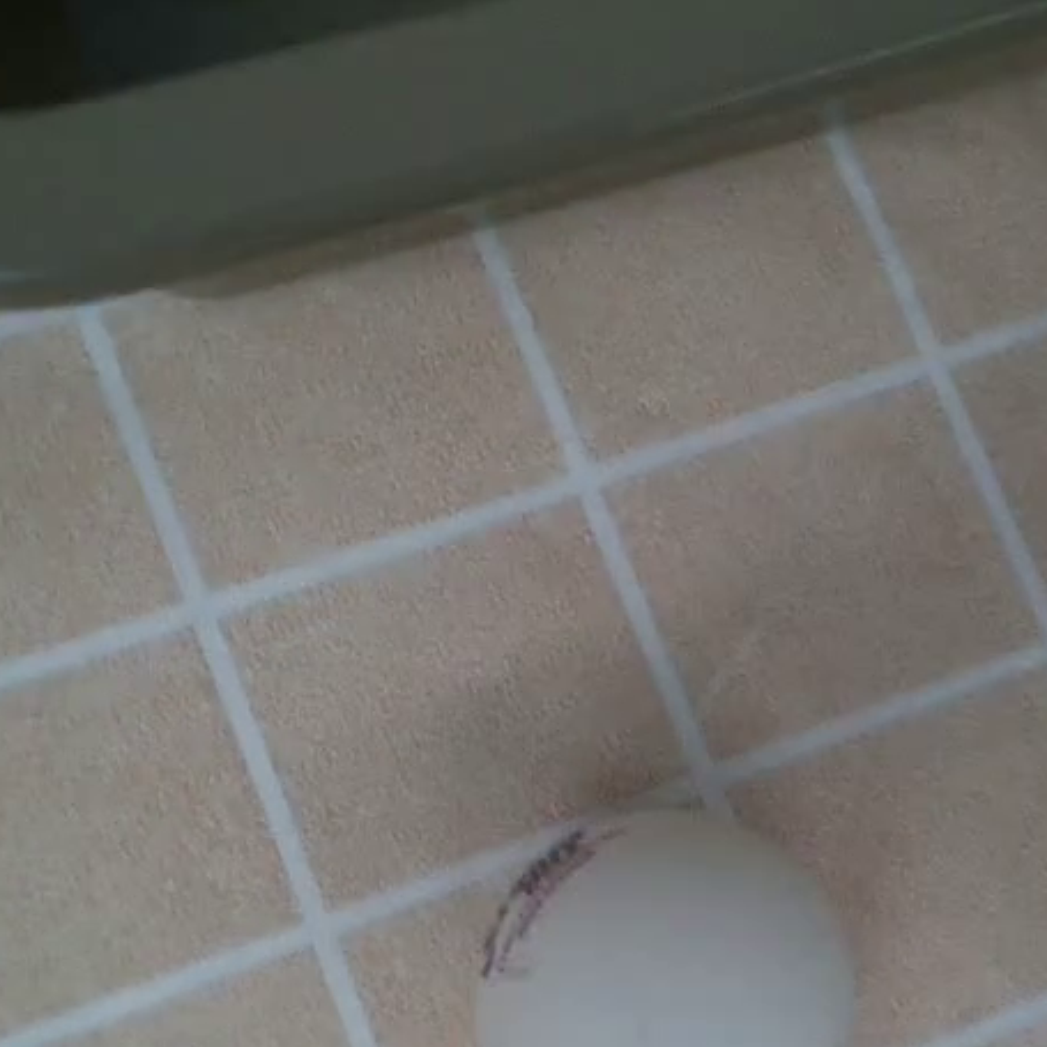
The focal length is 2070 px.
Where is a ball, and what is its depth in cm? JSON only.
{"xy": [661, 1011], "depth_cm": 20.2}
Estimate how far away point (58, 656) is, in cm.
23.6
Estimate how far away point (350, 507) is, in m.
0.25
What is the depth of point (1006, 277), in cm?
26.7
